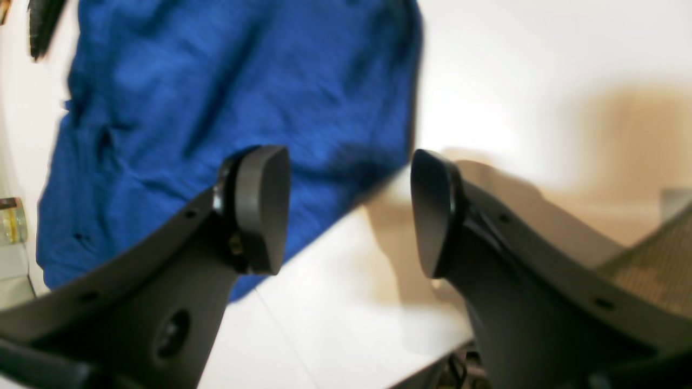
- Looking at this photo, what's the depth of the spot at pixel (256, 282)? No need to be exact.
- 8in
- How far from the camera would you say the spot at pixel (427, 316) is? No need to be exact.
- 6in
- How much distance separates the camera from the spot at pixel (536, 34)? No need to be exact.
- 4in
